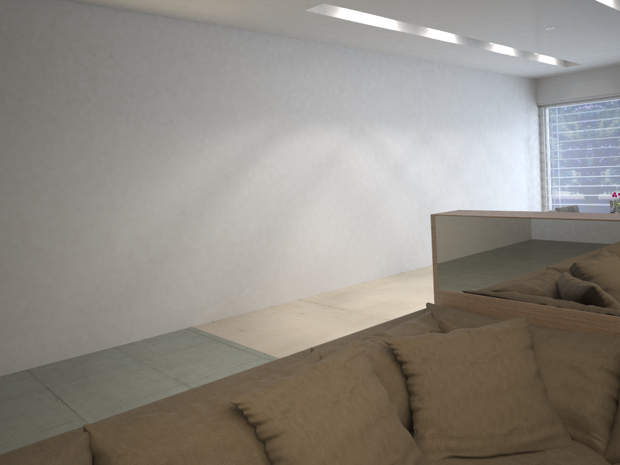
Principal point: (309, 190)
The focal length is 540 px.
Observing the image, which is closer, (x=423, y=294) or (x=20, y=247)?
(x=20, y=247)

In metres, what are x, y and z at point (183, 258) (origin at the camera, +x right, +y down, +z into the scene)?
(-1.02, 0.55, 4.34)

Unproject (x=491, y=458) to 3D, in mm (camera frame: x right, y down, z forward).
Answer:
(502, 740, 1476)

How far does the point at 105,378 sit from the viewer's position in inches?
131

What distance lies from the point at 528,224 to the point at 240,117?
318 cm

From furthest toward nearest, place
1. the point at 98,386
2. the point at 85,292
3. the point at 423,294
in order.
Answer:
the point at 423,294
the point at 85,292
the point at 98,386

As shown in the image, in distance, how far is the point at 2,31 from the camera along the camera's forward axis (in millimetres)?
3482

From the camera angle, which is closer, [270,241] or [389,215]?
[270,241]

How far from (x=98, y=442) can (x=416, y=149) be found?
560 cm

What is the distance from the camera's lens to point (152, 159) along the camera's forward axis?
416cm

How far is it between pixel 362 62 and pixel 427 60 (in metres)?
1.17

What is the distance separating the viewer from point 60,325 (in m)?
3.70

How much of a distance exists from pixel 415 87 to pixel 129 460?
19.0 feet

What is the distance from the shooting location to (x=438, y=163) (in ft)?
21.9

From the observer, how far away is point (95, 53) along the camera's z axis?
3882mm

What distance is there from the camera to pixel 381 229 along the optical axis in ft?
19.5

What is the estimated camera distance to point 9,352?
350 centimetres

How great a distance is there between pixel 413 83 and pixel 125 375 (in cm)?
454

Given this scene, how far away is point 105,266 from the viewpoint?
12.8 feet

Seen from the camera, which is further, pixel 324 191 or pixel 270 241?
pixel 324 191

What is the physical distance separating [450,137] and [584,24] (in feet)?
6.97

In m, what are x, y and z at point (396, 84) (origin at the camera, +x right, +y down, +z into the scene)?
(1.00, -1.22, 6.16)

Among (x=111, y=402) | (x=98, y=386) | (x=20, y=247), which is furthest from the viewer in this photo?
(x=20, y=247)
